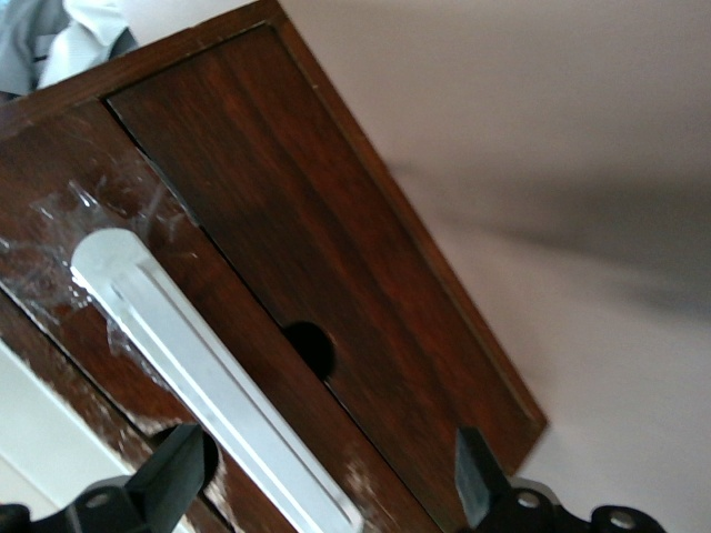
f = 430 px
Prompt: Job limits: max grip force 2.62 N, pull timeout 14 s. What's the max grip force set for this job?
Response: 2.62 N

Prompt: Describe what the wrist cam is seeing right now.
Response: A dark reddish-brown wooden drawer unit appears tilted in the frame, with a long white bar stuck on its front and clear, shiny tape-like material around the bar's upper end. Two black gripper fingers come in from the bottom edge, and some grey and white fabric sits at the top left. The background on the right is a plain pale surface with a soft shadow.

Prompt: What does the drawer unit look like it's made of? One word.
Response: Wood

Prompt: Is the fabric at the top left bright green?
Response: No, it's grey and white.

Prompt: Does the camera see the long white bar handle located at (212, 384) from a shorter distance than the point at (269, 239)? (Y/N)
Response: Y

